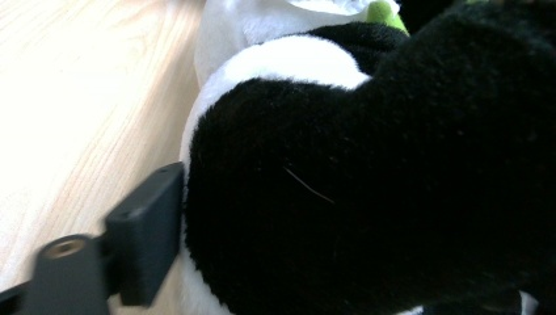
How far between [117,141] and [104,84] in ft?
0.15

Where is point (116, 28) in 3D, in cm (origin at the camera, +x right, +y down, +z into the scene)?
(-12.8, -10.3, 22.4)

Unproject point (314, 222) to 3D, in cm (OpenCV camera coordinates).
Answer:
(0.8, 1.4, 6.2)

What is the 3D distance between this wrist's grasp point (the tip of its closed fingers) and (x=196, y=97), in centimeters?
13.9

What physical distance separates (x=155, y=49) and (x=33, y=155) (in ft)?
0.39

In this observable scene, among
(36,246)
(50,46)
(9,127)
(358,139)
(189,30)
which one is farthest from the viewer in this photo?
(189,30)

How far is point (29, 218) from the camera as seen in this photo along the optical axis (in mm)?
140

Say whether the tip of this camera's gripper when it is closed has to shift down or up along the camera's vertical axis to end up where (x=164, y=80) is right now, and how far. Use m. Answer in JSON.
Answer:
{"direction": "up", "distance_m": 0.066}

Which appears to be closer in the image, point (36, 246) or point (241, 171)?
point (241, 171)

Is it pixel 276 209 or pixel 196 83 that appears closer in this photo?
pixel 276 209

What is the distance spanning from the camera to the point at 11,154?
15.1 centimetres

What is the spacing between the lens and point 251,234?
0.07 metres

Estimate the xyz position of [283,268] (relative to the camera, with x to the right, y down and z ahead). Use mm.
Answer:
(1, 26, 66)

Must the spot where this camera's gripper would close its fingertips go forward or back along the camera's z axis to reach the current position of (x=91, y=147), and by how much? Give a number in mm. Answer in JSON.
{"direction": "forward", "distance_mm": 56}

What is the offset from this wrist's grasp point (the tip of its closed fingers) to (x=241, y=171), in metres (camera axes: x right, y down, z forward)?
(-0.019, -0.004, -0.041)

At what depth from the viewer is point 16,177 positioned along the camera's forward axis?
0.481 feet

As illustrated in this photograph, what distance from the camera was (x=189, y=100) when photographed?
0.706 feet

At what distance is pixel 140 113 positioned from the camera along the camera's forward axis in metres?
0.19

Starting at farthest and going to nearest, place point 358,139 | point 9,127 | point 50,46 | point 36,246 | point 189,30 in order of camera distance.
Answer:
point 189,30 > point 50,46 > point 9,127 > point 36,246 > point 358,139

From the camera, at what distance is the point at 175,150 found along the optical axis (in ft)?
0.62

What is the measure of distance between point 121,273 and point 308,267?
4.3cm

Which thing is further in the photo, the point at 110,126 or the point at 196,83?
the point at 196,83

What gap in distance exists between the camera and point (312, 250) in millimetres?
62

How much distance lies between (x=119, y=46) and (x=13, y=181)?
0.398 ft

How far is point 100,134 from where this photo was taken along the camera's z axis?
0.575 feet
